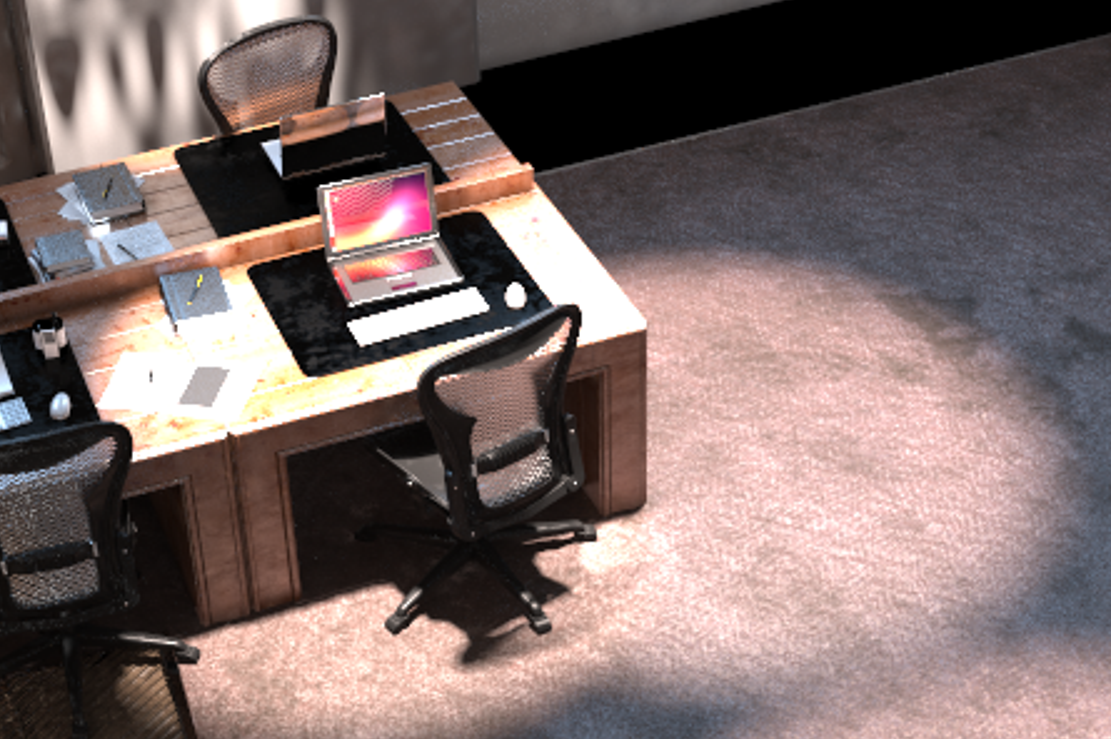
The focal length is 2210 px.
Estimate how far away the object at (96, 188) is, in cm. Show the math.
Endpoints: (59, 211), (141, 190)
Actual size ≈ 30.0 cm
Size in pixels = √((141 - 59)² + (211 - 190)²) = 85 px
Depth = focal length × actual size / size in pixels = 2210 × 30.0 / 85 = 780.0 cm
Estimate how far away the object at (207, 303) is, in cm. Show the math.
Endpoints: (162, 295), (253, 295)
Actual size ≈ 29.7 cm
Size in pixels = 253 - 162 = 91 px
Depth = focal length × actual size / size in pixels = 2210 × 29.7 / 91 = 721.3 cm
